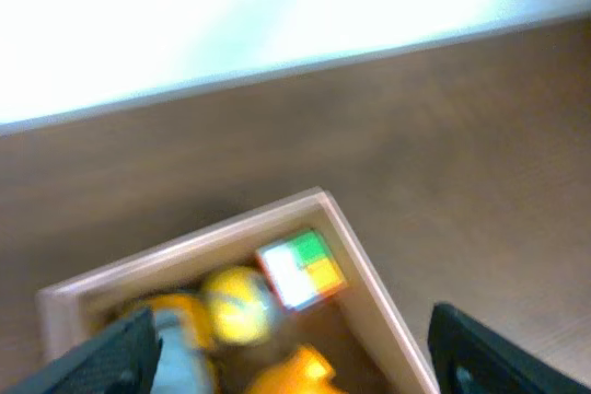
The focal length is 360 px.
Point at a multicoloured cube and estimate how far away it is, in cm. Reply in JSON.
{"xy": [300, 266], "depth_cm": 28.6}
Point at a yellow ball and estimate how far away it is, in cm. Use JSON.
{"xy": [242, 308], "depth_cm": 26.0}
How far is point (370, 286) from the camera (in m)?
0.240
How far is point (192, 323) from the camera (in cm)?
24.5
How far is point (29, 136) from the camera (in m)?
0.380
